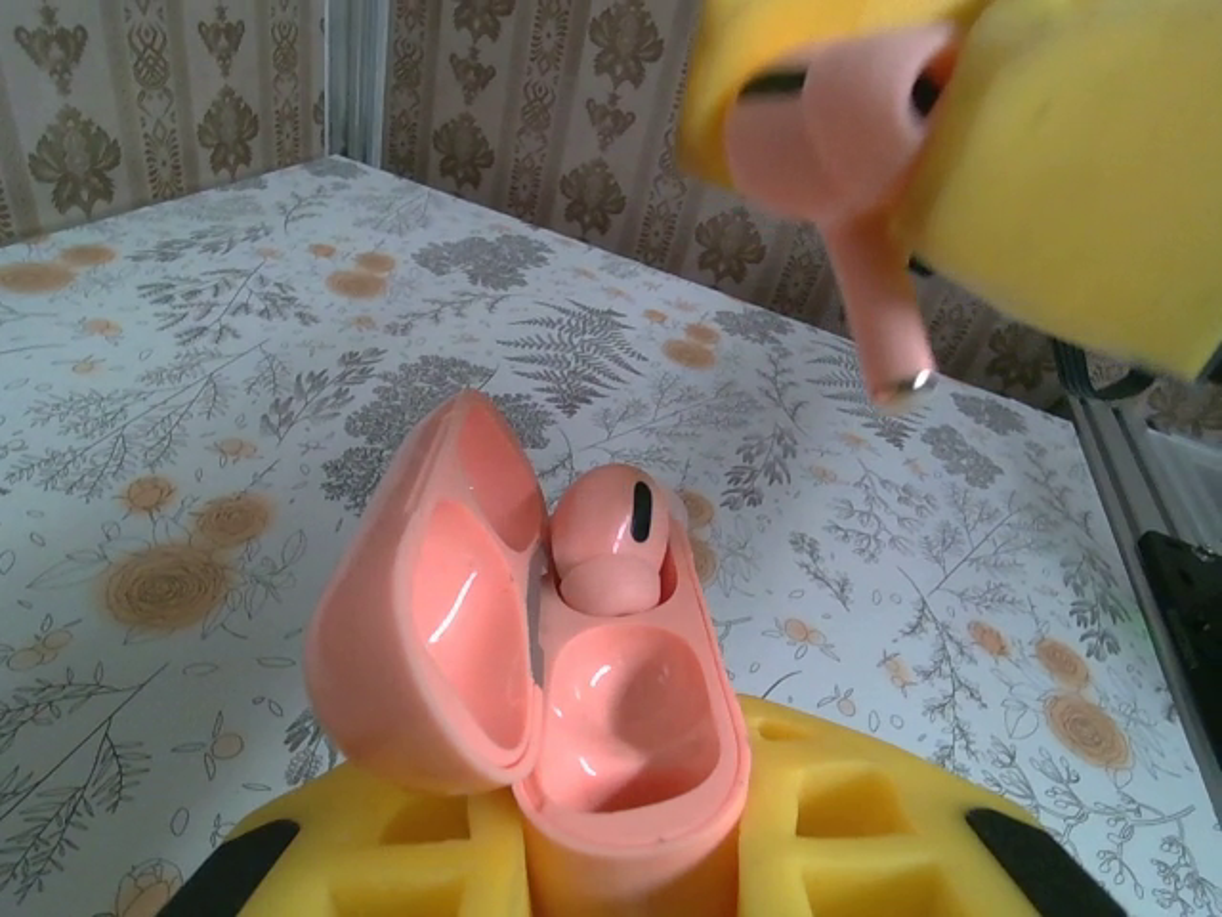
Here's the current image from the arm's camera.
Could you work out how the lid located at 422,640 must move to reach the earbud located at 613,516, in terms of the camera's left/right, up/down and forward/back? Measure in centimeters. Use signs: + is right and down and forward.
(1.4, -0.6, 3.5)
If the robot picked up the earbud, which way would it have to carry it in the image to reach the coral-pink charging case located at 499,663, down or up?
down
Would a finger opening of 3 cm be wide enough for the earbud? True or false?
true
